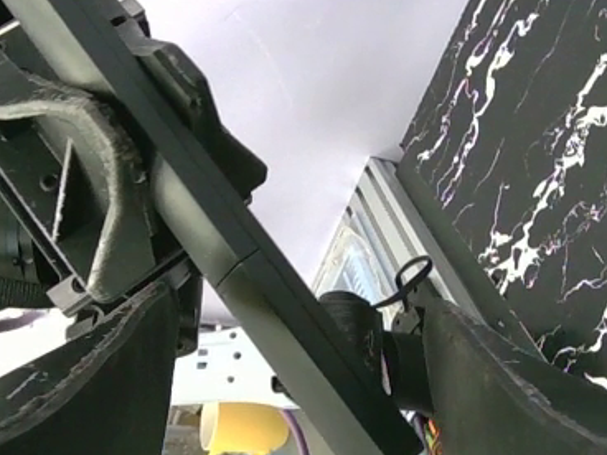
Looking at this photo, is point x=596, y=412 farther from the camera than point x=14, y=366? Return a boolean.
False
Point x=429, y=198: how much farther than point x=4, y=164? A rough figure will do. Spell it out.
Forty-three centimetres
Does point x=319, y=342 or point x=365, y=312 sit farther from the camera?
Point x=365, y=312
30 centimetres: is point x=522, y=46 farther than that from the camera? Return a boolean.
True
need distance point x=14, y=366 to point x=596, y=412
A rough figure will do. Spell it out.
Forty-two centimetres
